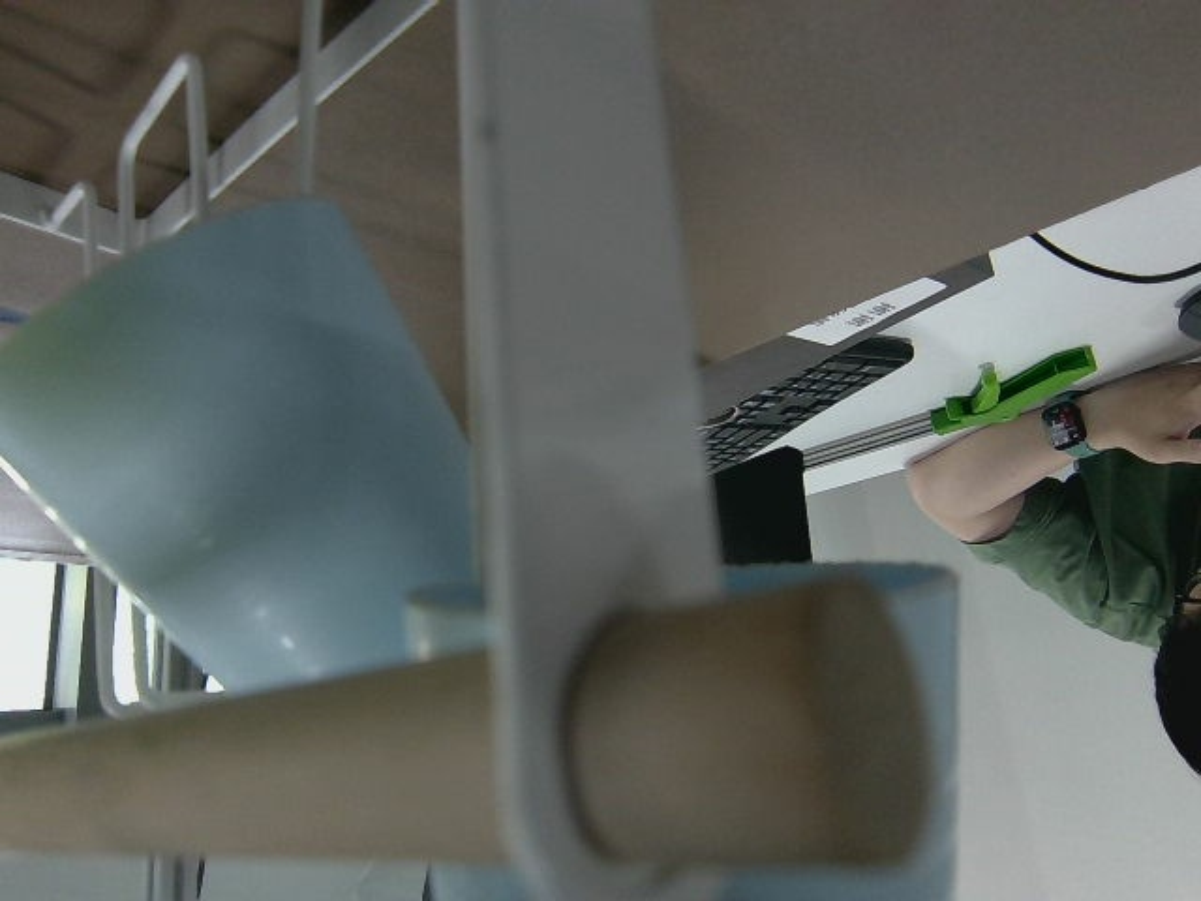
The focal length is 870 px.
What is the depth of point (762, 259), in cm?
33.9
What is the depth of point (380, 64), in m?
0.224
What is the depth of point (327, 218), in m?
0.152
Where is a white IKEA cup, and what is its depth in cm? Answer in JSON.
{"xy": [228, 417], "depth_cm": 13.3}
